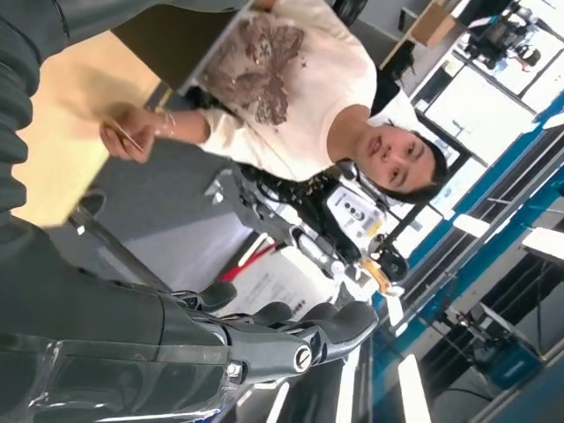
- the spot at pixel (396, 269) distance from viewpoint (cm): 227
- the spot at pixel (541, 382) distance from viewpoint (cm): 199
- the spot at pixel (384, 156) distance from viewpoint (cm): 87
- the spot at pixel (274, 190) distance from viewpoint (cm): 230
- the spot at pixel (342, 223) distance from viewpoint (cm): 212
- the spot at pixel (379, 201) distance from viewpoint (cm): 234
